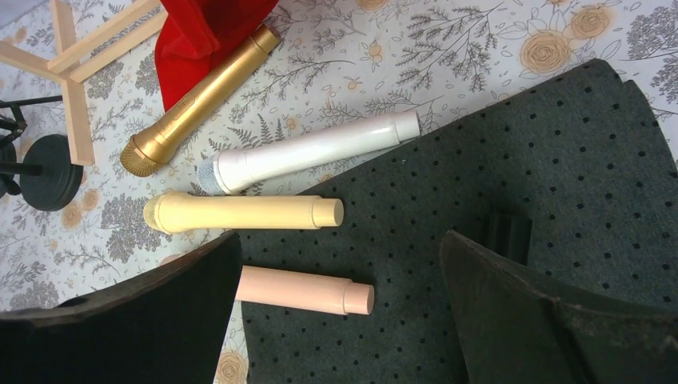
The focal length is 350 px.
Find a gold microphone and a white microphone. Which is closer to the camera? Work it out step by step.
Gold microphone: at (153, 144), depth ≈ 39.2 cm
White microphone: at (238, 167), depth ≈ 34.6 cm
Comparison: 34.6 < 39.2
Closer: white microphone
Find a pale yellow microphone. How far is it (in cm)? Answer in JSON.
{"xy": [177, 212], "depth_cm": 36.3}
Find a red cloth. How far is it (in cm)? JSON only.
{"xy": [208, 26], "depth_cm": 29.3}
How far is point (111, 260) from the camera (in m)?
0.447
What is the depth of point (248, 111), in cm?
40.2
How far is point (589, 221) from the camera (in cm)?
26.4
